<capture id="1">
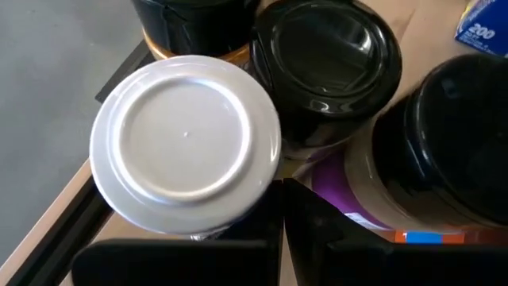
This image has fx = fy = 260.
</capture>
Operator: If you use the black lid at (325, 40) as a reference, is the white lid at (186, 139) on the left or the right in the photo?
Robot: left
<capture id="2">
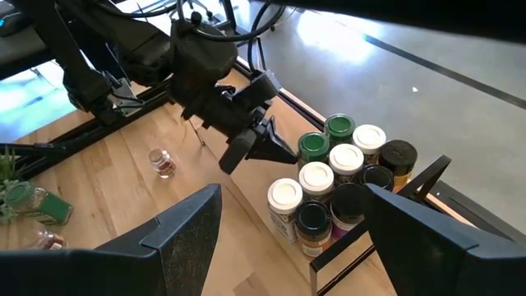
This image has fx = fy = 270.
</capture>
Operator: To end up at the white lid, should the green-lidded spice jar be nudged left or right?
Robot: right
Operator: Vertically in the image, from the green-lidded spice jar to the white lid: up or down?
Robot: up
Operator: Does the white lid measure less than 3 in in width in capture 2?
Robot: Yes
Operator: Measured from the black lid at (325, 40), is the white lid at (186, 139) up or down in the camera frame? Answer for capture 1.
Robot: down
